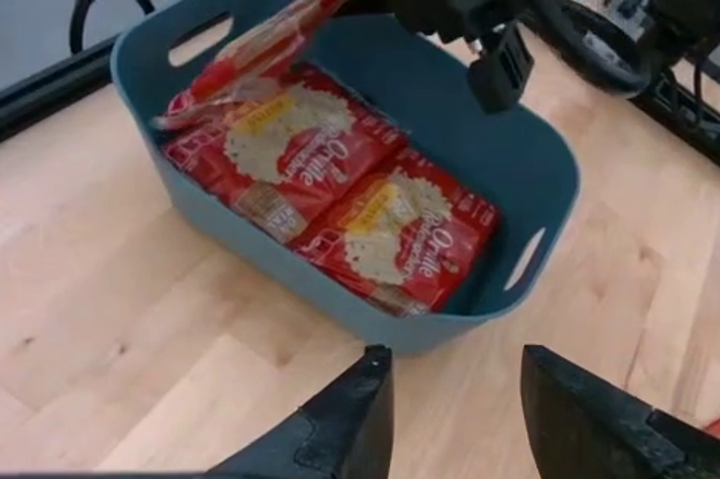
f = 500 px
Does the part of the basket @ (503, 151) fall inside the left half of the frame? Format: JSON
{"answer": "no"}

A hand reaching in from which edge of the photo is more likely to knock the basket @ (503, 151), right or left? Format: JSON
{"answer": "right"}

